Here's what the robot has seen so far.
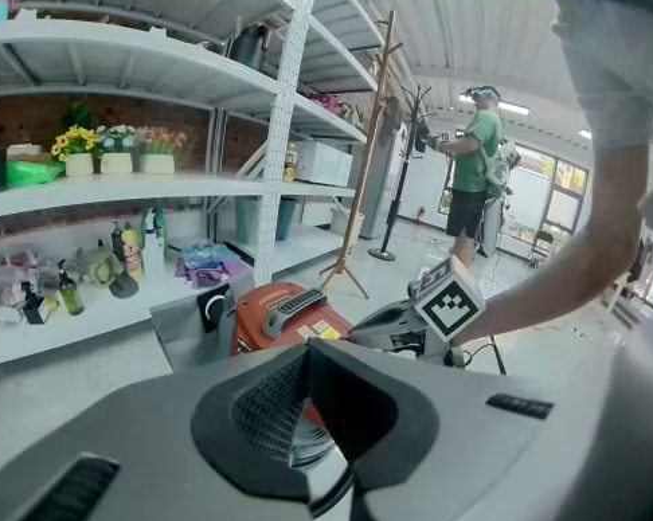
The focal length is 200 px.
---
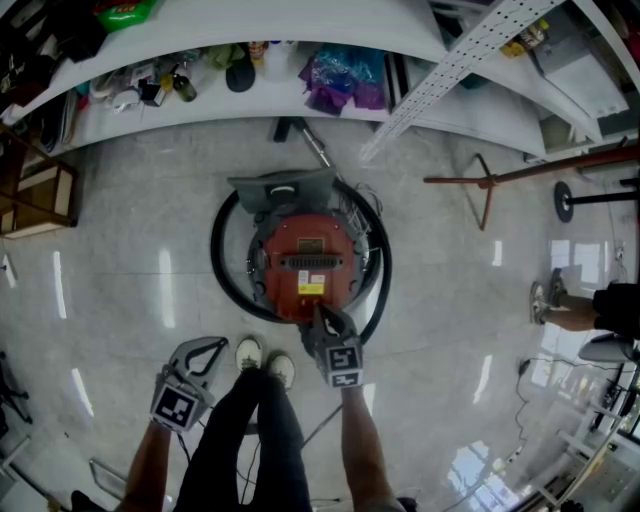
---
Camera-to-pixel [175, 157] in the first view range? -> About 91 centimetres.
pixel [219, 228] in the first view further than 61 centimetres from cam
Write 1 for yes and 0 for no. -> 1
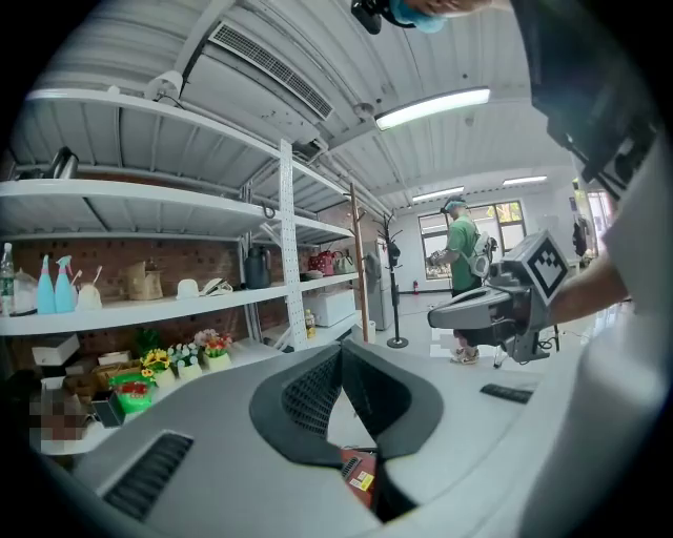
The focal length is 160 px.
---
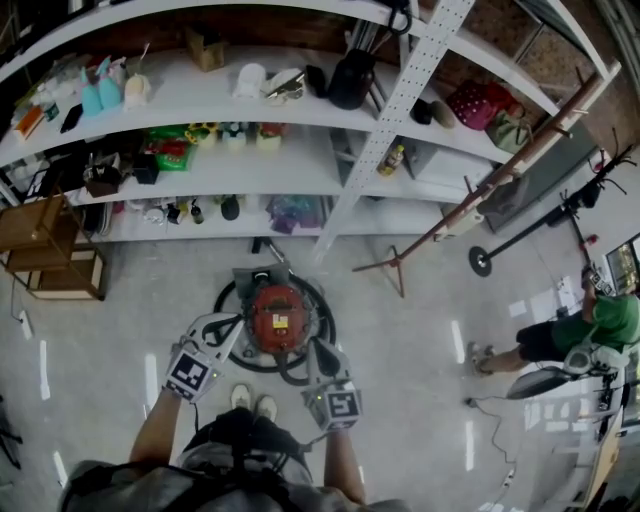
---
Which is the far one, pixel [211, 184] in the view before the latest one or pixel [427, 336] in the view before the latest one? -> Pixel [427, 336] in the view before the latest one.
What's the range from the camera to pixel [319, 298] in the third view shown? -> About 129 centimetres.
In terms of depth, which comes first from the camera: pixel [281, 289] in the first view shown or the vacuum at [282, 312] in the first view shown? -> The vacuum at [282, 312] in the first view shown.
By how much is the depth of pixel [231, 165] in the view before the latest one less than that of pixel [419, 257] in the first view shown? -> 153 centimetres.
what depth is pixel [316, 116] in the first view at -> About 89 centimetres.
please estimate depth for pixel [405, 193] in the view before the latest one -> About 388 centimetres.
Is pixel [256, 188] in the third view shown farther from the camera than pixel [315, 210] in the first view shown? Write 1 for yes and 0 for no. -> 0
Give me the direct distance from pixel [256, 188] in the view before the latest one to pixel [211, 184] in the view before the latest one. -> About 38 centimetres.
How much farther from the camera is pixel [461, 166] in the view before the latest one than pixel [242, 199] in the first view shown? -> 143 centimetres.
